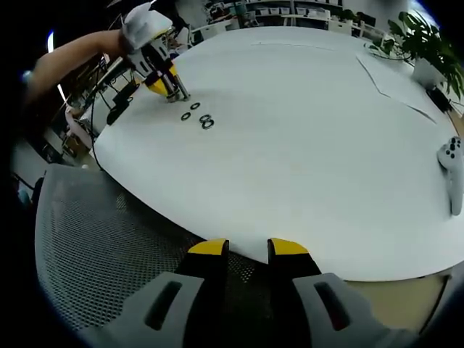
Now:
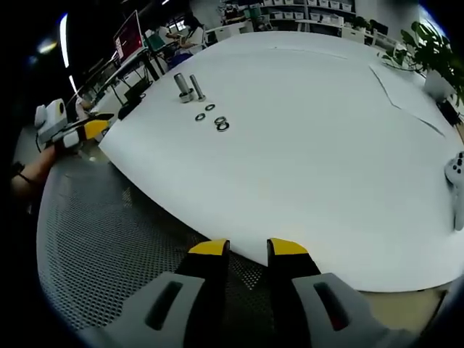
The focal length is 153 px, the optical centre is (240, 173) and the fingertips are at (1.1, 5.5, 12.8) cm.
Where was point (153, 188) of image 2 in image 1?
[145, 191]
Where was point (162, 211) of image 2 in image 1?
[156, 214]
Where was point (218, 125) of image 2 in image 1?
[203, 123]
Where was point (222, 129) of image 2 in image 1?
[207, 127]
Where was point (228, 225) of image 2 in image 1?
[223, 224]
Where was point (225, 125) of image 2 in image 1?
[210, 122]
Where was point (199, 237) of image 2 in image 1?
[195, 238]
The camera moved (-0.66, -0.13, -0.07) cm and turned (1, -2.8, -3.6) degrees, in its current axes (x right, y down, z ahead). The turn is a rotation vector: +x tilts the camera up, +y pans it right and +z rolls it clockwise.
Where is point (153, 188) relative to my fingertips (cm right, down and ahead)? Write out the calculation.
Match in image 1: (145, 191)
Lens distortion: too large to triangulate
Depth by eye ≈ 18.9 cm
Right of the camera ≈ -12.2 cm
Down from the camera ≈ 2.1 cm
From the fingertips = (right, down, depth) - fingertips = (-12.2, 2.1, 18.9) - (1.1, 5.5, 12.8) = (-13.3, -3.4, 6.1) cm
Between the fingers? no
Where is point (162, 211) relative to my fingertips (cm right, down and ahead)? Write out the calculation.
Match in image 1: (156, 214)
Lens distortion: too large to triangulate
Depth by eye ≈ 16.9 cm
Right of the camera ≈ -9.8 cm
Down from the camera ≈ 4.8 cm
From the fingertips = (right, down, depth) - fingertips = (-9.8, 4.8, 16.9) - (1.1, 5.5, 12.8) = (-10.9, -0.7, 4.1) cm
Between the fingers? no
